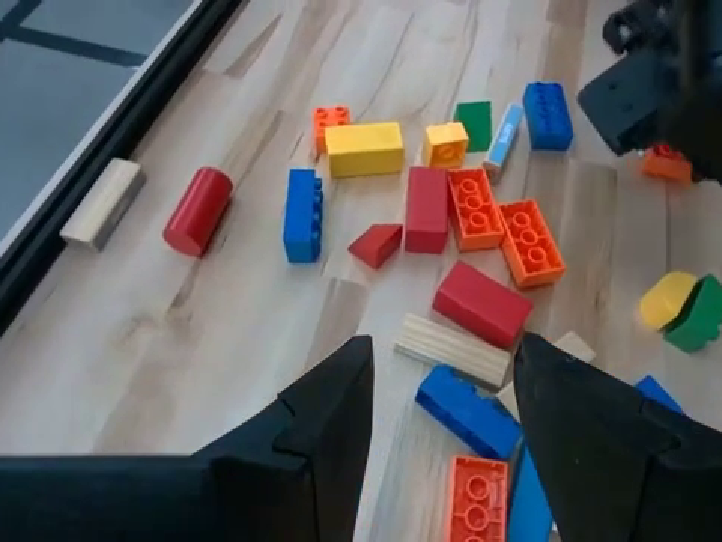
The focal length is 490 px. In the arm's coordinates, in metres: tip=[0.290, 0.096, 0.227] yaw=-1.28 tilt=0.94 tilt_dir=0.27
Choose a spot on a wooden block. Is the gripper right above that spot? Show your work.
Wooden block: pixel (89, 226)
Going straight down, the gripper lands at: (408, 512)
Gap right in the picture ≈ -0.232 m
Gap up in the picture ≈ 0.182 m
Picture right, in the arm's axes = (cos(yaw), sin(yaw)) = (cos(-1.28), sin(-1.28)) = (0.287, -0.958)
Picture up, in the arm's axes = (-sin(yaw), cos(yaw)) = (0.958, 0.287)
Move = gap right × picture right + gap up × picture up = -0.232 × (0.287, -0.958) + 0.182 × (0.958, 0.287) = (0.108, 0.274) m
New position = tip + move = (0.290, 0.096) + (0.108, 0.274) = (0.398, 0.370) m
Distance to move = √(0.108² + 0.274²) = 0.295 m
Lined up (within 0.02 m)? 0.295 ≥ 0.02, so no
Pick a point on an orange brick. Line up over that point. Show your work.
Orange brick: pixel (474, 210)
Going straight down, the gripper lands at: (408, 512)
Gap right in the picture ≈ 0.052 m
Gap up in the picture ≈ 0.206 m
Picture right, in the arm's axes = (cos(yaw), sin(yaw)) = (cos(-1.28), sin(-1.28)) = (0.287, -0.958)
Picture up, in the arm's axes = (-sin(yaw), cos(yaw)) = (0.958, 0.287)
Move = gap right × picture right + gap up × picture up = 0.052 × (0.287, -0.958) + 0.206 × (0.958, 0.287) = (0.212, 0.009) m
New position = tip + move = (0.290, 0.096) + (0.212, 0.009) = (0.502, 0.105) m
Distance to move = √(0.212² + 0.009²) = 0.212 m
Lined up already (within 0.02 m)? 0.212 ≥ 0.02, so no
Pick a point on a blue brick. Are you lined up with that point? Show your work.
Blue brick: pixel (468, 413)
Going straight down, the gripper lands at: (408, 512)
Gap right in the picture ≈ 0.036 m
Gap up in the picture ≈ 0.050 m
Picture right, in the arm's axes = (cos(yaw), sin(yaw)) = (cos(-1.28), sin(-1.28)) = (0.287, -0.958)
Picture up, in the arm's axes = (-sin(yaw), cos(yaw)) = (0.958, 0.287)
Move = gap right × picture right + gap up × picture up = 0.036 × (0.287, -0.958) + 0.050 × (0.958, 0.287) = (0.058, -0.020) m
New position = tip + move = (0.290, 0.096) + (0.058, -0.020) = (0.348, 0.076) m
Distance to move = √(0.058² + (-0.020)²) = 0.061 m
Lined up (within 0.02 m)? 0.061 ≥ 0.02, so no
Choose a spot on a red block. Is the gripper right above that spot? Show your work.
Red block: pixel (474, 300)
Going straight down, the gripper lands at: (408, 512)
Gap right in the picture ≈ 0.045 m
Gap up in the picture ≈ 0.125 m
Picture right, in the arm's axes = (cos(yaw), sin(yaw)) = (cos(-1.28), sin(-1.28)) = (0.287, -0.958)
Picture up, in the arm's axes = (-sin(yaw), cos(yaw)) = (0.958, 0.287)
Move = gap right × picture right + gap up × picture up = 0.045 × (0.287, -0.958) + 0.125 × (0.958, 0.287) = (0.133, -0.007) m
New position = tip + move = (0.290, 0.096) + (0.133, -0.007) = (0.423, 0.089) m
Distance to move = √(0.133² + (-0.007)²) = 0.133 m
Lined up (within 0.02 m)? 0.133 ≥ 0.02, so no
